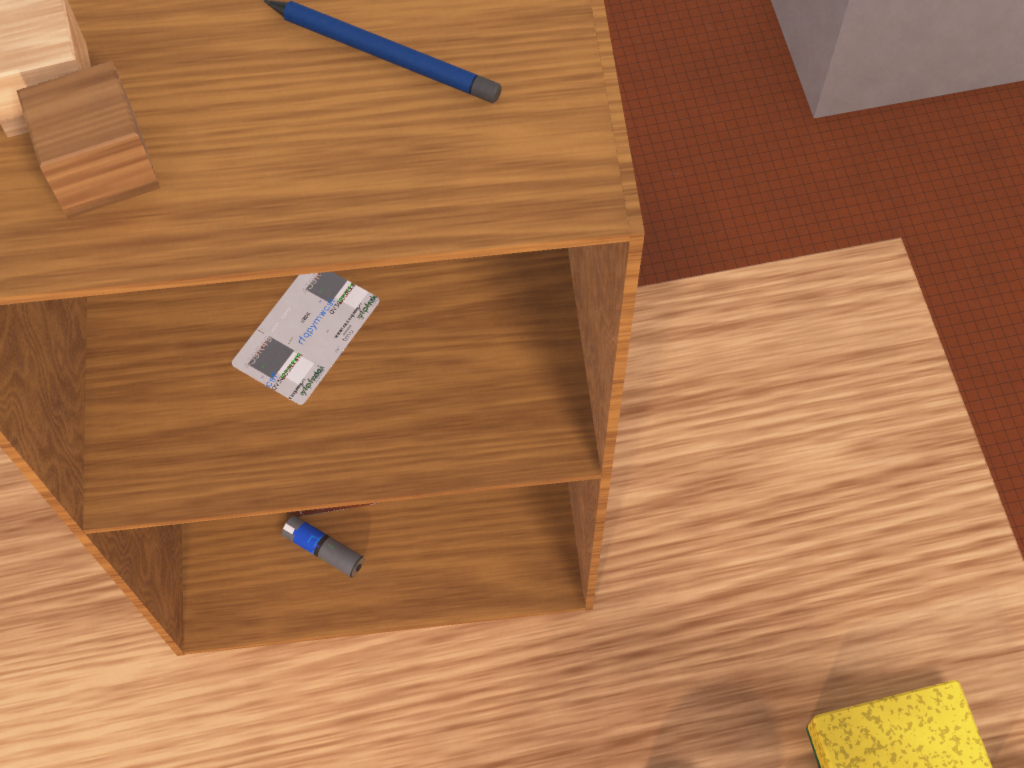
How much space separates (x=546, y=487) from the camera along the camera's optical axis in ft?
3.720

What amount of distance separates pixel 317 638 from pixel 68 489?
12.55 inches

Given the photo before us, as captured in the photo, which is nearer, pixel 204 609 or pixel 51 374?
pixel 51 374

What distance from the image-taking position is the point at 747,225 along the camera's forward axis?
2097 mm

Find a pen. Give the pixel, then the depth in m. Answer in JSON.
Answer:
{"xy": [388, 50], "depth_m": 0.636}

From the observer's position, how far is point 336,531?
3.674 feet

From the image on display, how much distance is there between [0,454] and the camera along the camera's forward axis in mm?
1157

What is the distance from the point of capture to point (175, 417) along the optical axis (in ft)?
2.843

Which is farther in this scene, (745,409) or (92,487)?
(745,409)

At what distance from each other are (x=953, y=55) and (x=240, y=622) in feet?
4.841

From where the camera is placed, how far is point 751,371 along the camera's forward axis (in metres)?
1.182

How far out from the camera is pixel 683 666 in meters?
1.077

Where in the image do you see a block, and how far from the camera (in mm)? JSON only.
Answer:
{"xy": [87, 139], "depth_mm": 578}

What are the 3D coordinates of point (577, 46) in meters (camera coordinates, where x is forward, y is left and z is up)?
(0.647, -0.029, 0.152)

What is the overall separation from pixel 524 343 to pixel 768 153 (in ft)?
4.454

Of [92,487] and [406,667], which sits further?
[406,667]

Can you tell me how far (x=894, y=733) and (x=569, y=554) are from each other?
0.886 ft

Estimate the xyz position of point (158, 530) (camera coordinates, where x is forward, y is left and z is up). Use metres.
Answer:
(1.038, 0.255, -0.106)

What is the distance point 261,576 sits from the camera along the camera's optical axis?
3.625ft
